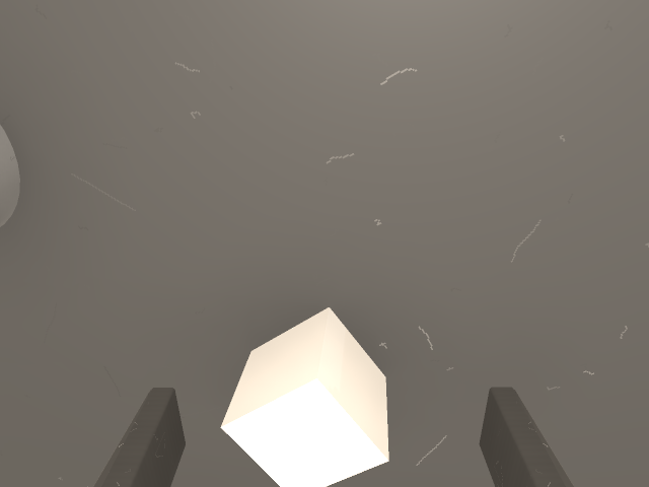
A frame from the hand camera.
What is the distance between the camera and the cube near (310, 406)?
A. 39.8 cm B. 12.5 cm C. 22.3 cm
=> B
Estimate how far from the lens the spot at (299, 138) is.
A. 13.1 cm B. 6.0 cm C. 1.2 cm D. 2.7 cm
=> A
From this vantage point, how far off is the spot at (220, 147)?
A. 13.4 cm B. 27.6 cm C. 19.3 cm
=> A
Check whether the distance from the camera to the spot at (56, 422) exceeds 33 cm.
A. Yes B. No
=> B
